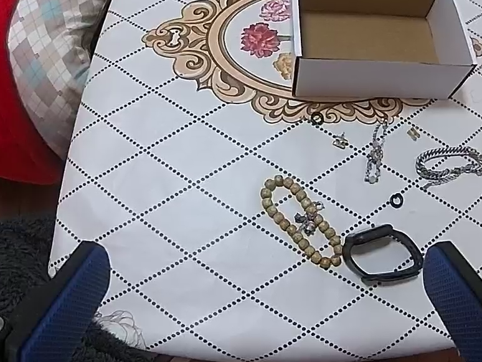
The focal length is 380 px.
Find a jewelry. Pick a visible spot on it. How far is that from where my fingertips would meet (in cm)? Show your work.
Where the fingertips would meet: pixel (263, 231), depth ≈ 13.1 cm
Jewelry: pixel (276, 182), depth ≈ 34.6 cm
Forward = object depth − fingertip depth = 34.6 − 13.1 = 21.5 cm
Right of the fingertips ≈ 1.2 cm
Down from the fingertips ≈ 1.2 cm
Straight-line distance = √(forward² + right² + down²) = √(21.5² + 1.2² + 1.2²) = 21.6 cm
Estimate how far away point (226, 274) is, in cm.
31.8
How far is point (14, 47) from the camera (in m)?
0.381
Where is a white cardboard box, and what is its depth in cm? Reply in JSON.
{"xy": [370, 33], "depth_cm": 41.4}
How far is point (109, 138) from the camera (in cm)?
36.8
